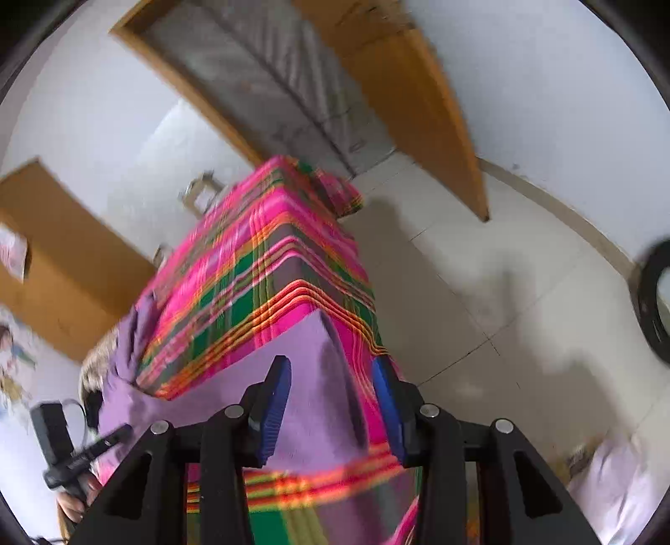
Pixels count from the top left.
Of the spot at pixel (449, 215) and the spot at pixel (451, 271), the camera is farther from the spot at pixel (449, 215).
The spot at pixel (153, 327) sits 42.7cm from the camera.
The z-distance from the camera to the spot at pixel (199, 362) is 25.5cm.
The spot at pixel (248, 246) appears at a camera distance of 33.3cm.
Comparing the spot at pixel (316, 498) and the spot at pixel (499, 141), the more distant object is the spot at pixel (499, 141).
